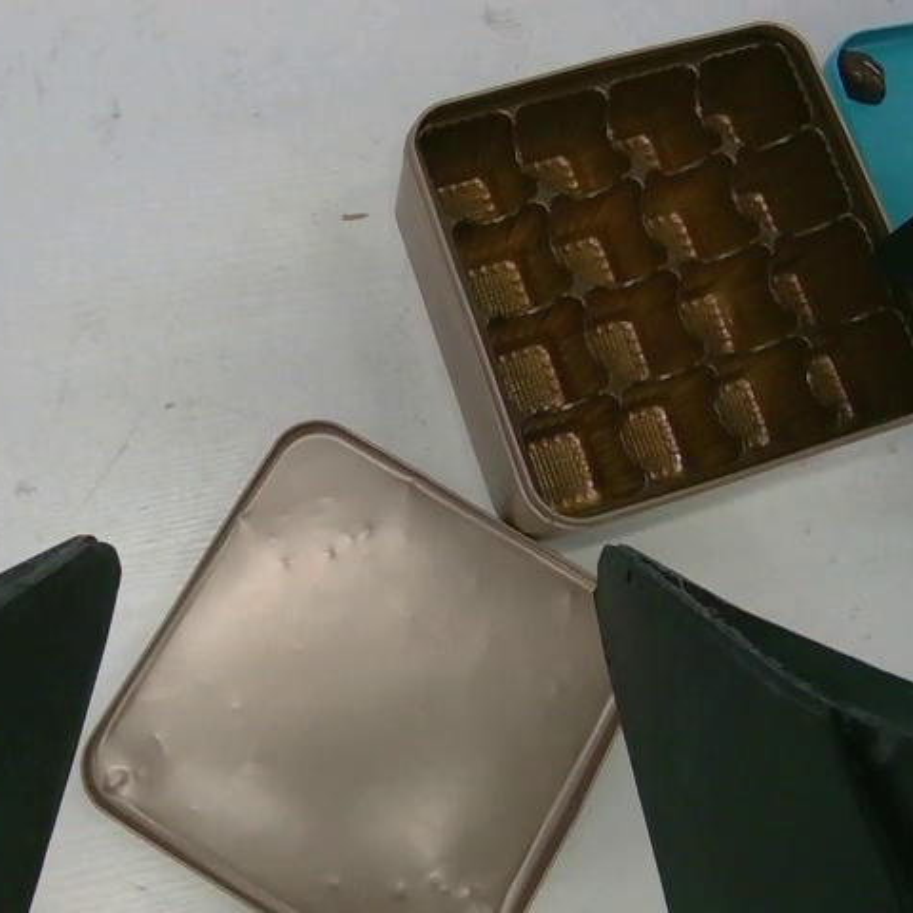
if the hand moves 18 inches straight ahead, does it still fall short of the tin near (409, 181) no
how far ahead of the gripper tips is the dark cookie near (862, 73) along its axis
Report lengths in inches. Roughly is fine. 13 inches
From the wrist camera, does the dark cookie near (862, 73) show up left or right of the gripper? right
Do you need to move left to be aligned with the tin near (409, 181)? no
